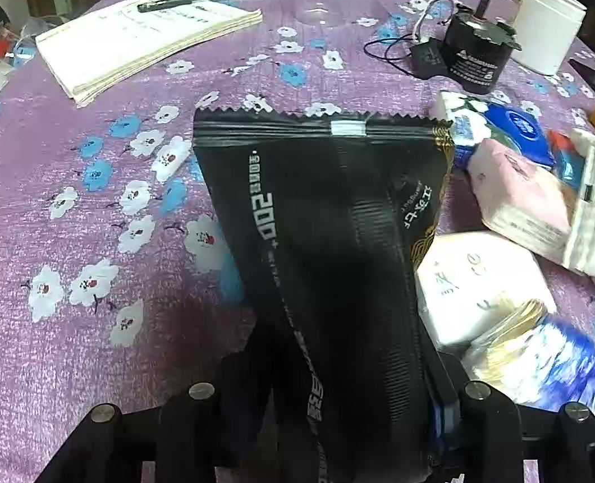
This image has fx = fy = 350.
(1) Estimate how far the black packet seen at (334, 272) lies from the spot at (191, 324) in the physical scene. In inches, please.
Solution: Estimated: 3 inches.
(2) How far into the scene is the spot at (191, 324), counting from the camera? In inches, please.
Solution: Somewhere near 5 inches.
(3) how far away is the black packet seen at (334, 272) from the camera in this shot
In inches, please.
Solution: Looks like 3 inches.
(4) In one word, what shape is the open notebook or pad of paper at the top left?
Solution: Rectangular
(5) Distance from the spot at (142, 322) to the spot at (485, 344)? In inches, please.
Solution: The distance is about 5 inches.
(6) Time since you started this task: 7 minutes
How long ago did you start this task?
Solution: I started this task 7 minutes ago.
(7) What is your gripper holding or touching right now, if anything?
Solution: My gripper is holding a black packet with white printing on it.
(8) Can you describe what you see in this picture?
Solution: A black gripper holds up a dark packet above a purple floral tablecloth, with a paper pad, several small packages and a few containers around it.
